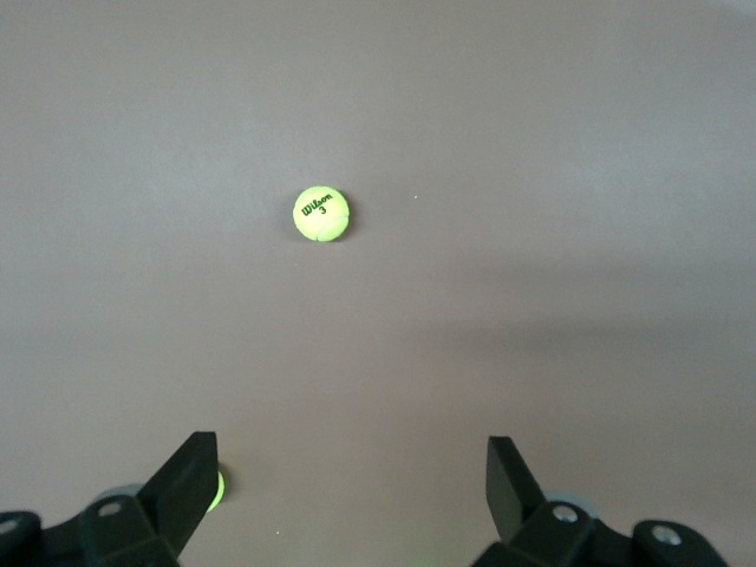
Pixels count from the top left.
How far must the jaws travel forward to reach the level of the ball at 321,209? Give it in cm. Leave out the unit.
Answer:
39.3
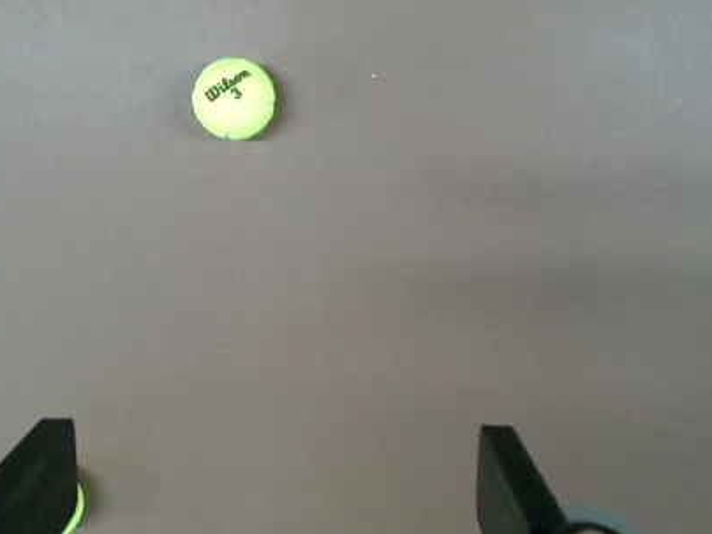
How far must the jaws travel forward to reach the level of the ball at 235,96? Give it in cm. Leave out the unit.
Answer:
39.7
